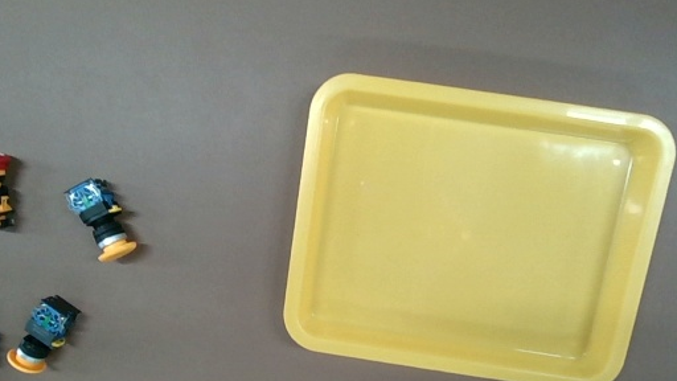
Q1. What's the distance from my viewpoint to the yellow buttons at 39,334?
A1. 52.0 cm

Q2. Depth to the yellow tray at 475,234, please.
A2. 49.9 cm

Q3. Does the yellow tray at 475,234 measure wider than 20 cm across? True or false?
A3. true

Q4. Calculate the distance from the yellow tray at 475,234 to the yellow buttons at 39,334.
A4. 45.1 cm

